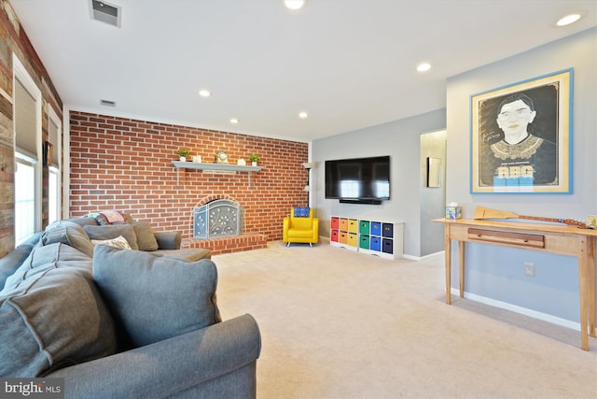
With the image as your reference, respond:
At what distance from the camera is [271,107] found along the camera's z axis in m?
4.13

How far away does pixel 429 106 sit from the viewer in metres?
4.05

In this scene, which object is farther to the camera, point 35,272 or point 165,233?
point 165,233

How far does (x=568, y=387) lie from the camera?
1.62m

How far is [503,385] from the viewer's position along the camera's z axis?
64.5 inches

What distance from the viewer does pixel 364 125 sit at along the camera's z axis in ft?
17.3

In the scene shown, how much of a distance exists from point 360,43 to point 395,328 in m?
2.39

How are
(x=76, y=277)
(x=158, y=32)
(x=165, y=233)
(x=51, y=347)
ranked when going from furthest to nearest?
(x=165, y=233) > (x=158, y=32) > (x=76, y=277) > (x=51, y=347)

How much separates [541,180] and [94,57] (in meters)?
4.21

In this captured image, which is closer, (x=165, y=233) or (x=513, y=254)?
(x=513, y=254)

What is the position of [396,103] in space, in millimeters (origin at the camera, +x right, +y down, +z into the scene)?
(1382, -1349, 3904)

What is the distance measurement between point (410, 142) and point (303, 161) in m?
2.72

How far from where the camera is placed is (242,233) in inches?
221

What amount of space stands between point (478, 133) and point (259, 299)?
9.29 feet

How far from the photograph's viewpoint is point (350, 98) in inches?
147

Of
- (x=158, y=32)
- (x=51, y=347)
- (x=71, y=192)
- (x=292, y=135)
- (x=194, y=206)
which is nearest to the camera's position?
(x=51, y=347)

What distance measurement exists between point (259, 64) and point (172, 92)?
4.78 feet

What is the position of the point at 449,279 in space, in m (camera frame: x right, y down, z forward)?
(1.51, 0.80, 2.78)

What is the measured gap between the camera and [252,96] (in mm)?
3660

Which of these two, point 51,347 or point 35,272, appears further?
point 35,272

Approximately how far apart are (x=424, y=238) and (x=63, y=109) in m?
5.92

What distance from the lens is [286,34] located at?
87.0 inches

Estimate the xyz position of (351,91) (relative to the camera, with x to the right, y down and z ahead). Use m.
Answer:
(0.65, -1.34, 3.45)
